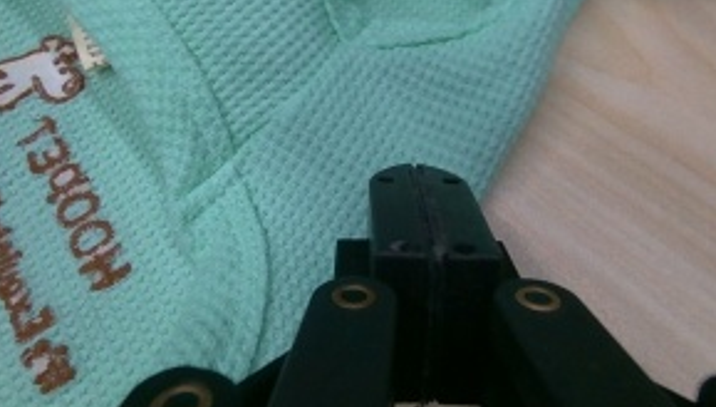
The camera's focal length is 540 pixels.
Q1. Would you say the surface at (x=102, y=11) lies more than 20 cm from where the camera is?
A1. No.

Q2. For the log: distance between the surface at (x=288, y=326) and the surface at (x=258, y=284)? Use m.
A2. ~0.008 m.

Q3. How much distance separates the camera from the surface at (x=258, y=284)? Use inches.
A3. ~3.6 in.

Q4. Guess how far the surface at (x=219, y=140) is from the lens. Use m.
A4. ~0.096 m.

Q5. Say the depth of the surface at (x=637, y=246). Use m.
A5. ~0.114 m.

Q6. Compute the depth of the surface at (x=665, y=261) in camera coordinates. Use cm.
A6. ~11.3 cm.

